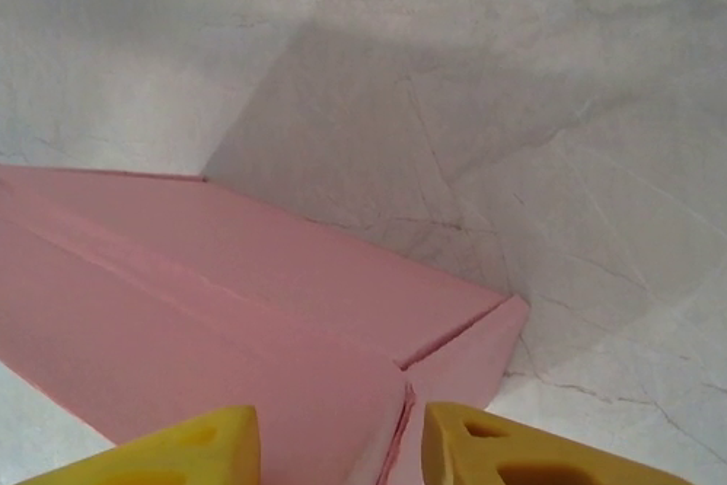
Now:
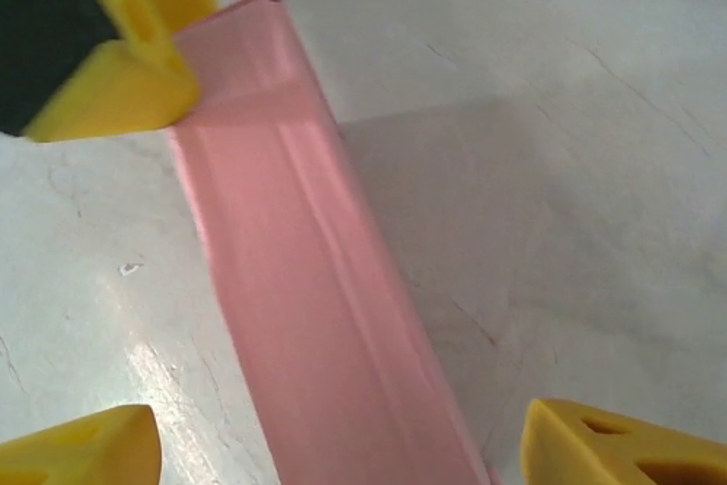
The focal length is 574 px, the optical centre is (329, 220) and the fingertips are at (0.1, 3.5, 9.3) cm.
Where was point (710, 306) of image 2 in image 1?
[619, 40]
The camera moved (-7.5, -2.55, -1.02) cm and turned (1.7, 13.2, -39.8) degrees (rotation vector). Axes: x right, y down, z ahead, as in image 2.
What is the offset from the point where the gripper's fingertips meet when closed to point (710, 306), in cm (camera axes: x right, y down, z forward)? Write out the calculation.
Match in image 1: (619, 40)
Lens distortion: small
With the camera's turn undone = (619, 40) rotated by (-1.7, -13.2, 39.8) degrees = (512, 236)
Parallax in x = 512 − 710 = -198 px
Pixels from centre = 512 − 329 = 183 px
Depth = (focal length × move right − pixels from centre × move ahead) / parallax = (574 × (-7.5) − 183 × (-1.02)) / (-198) = (-4305 − (-186.66)) / (-198) = -4118.34 / (-198) = 20.8 cm
Right of the camera ≈ 14.0 cm
Down from the camera ≈ 3.2 cm
Offset = (right, down, depth) − fingertips = (14.0, 3.2, 20.8) − (0.1, 3.5, 9.3) = (13.9, -0.3, 11.5) cm
Between the fingers? no
